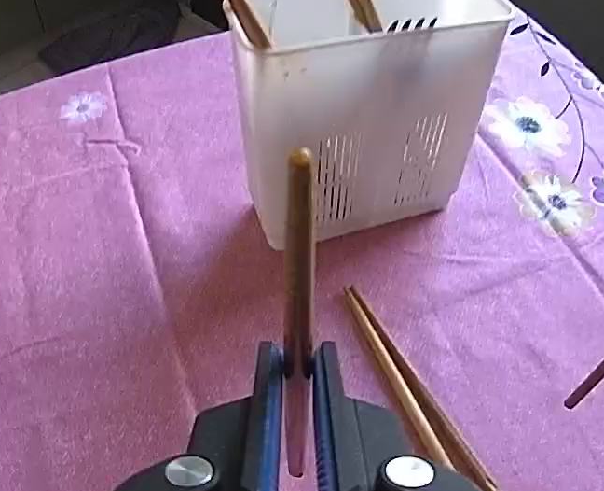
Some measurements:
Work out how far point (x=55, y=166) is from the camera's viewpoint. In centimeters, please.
41.8 centimeters or so.
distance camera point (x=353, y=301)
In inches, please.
It's about 13.7 inches away.
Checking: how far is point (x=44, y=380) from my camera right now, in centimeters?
Estimated at 31.4 centimeters.
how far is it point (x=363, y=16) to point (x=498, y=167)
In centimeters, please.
It comes to 18.2 centimeters.
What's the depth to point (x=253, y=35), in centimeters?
I'd say 24.2 centimeters.
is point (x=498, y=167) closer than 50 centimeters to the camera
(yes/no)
yes
